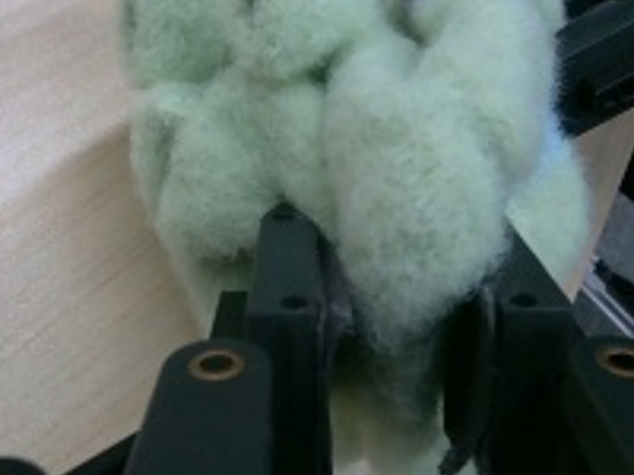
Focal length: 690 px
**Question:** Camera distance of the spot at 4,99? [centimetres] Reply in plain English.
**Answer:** The spot at 4,99 appears at a camera distance of 12.6 cm.

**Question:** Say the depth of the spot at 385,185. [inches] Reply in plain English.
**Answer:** The z-distance from the camera to the spot at 385,185 is 3.1 in.

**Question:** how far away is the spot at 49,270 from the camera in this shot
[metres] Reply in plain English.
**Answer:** Along the camera's viewing axis, the spot at 49,270 is 0.119 m out.

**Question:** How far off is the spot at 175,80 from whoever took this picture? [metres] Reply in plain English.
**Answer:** Seen from the camera, the spot at 175,80 lies at a depth of 0.100 m.

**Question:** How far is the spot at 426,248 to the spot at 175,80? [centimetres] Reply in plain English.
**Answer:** Taking depth into account, the spot at 426,248 and the spot at 175,80 are 4.7 cm apart.

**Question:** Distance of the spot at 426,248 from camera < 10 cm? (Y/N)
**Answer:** Y

